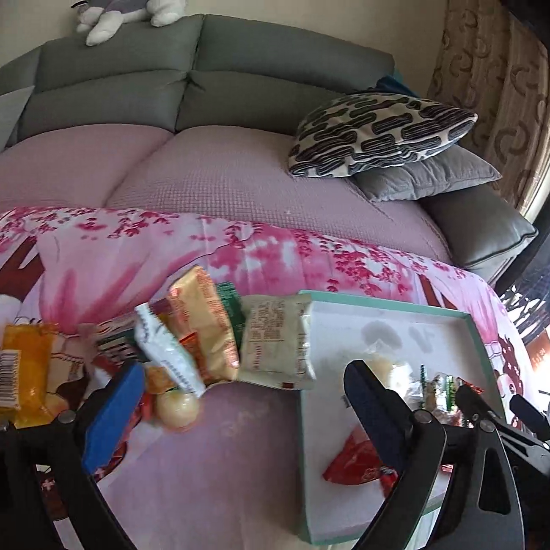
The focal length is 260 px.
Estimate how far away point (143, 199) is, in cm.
39.9
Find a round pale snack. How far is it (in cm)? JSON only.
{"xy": [176, 408], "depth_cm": 16.5}
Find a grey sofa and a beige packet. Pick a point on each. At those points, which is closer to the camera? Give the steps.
Grey sofa: pixel (117, 89), depth ≈ 63.6 cm
Beige packet: pixel (278, 343), depth ≈ 19.4 cm
Depths: 19.4 < 63.6
Closer to the camera: beige packet
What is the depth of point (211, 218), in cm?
36.1
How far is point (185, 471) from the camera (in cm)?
15.9
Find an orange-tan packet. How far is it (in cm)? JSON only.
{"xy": [206, 322], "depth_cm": 18.1}
